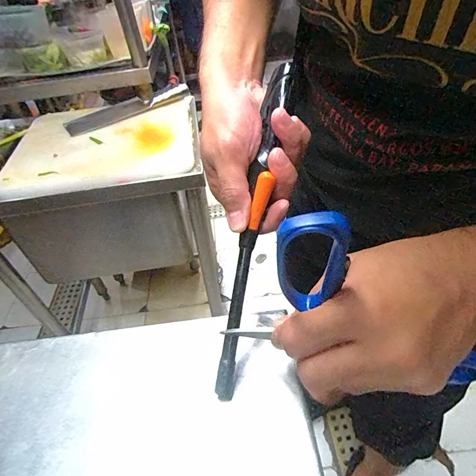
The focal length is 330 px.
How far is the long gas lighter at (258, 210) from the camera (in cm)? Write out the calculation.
Edges: (281, 65), (221, 400)
Actual span ≈ 26.0 cm
Span in pixels = √((281 − 221)² + (400 − 65)²) = 340 px
Distance = focal length × actual span ÷ span in pixels = 330 × 26.0 ÷ 340 = 25.2 cm
